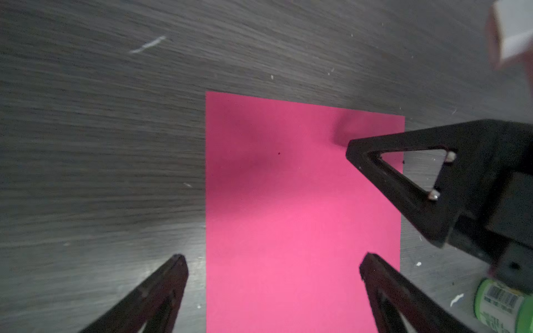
Input: Give me the side offset to the pink paper near column 298, row 215, measured from the fingertips. I need it in centimetres. Digits only. Positive means right.
Output: 2.4
Input: Robot, how far forward along the gripper's axis is the pink paper near column 298, row 215 from your fingertips? I need it in centimetres. Digits only.
Output: 6.1
